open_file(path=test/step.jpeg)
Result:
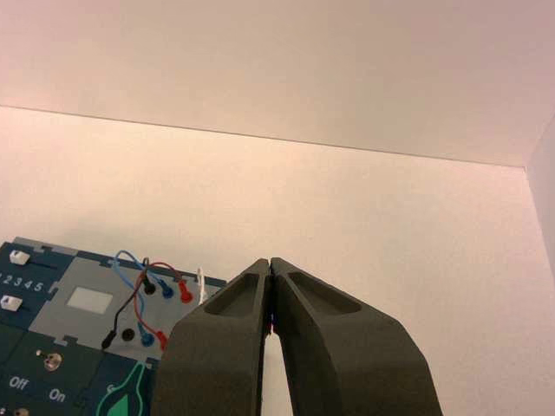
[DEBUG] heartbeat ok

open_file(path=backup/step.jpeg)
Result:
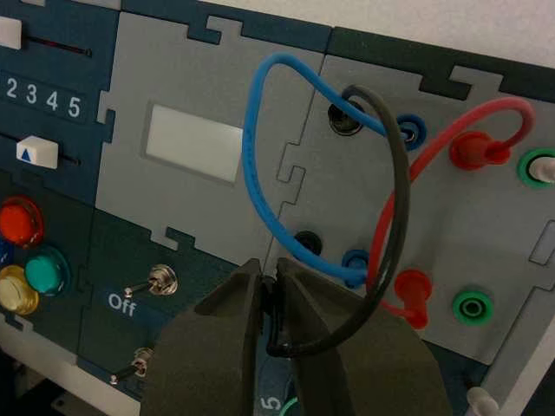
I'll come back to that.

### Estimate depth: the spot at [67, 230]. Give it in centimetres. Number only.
19.9

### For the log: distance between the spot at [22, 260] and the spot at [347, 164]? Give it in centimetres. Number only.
20.1

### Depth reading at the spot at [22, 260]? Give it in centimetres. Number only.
21.4

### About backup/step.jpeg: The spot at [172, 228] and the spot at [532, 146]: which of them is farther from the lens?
spot at [172, 228]

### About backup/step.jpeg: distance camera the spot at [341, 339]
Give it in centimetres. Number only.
7.4

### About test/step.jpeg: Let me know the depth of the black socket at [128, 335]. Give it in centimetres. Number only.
37.4

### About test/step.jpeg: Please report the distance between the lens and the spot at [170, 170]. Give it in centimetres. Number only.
66.3

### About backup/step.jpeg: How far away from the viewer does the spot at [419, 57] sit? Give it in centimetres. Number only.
13.7

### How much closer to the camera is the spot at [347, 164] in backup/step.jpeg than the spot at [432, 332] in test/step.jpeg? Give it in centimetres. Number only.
31.1

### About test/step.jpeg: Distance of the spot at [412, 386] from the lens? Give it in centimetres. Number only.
7.1

